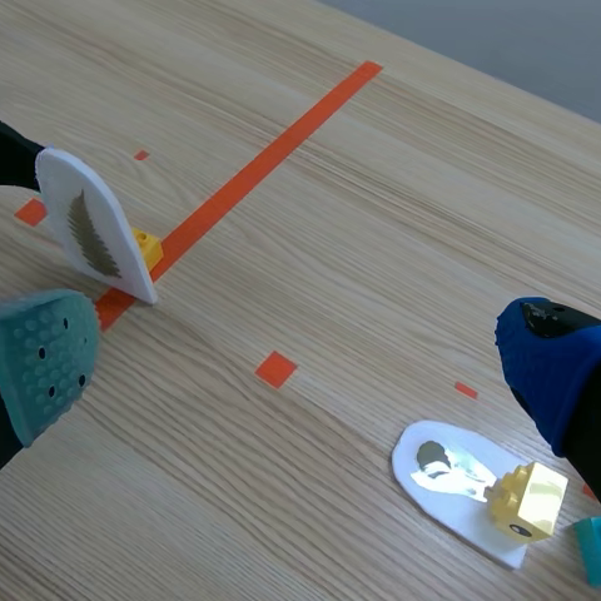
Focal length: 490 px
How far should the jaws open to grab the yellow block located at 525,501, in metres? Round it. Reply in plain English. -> To fit around the yellow block located at 525,501, the fingers should spread 0.04 m.
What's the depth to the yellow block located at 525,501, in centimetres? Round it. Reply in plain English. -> Relative to the camera, the yellow block located at 525,501 sits at a depth of 25 cm.
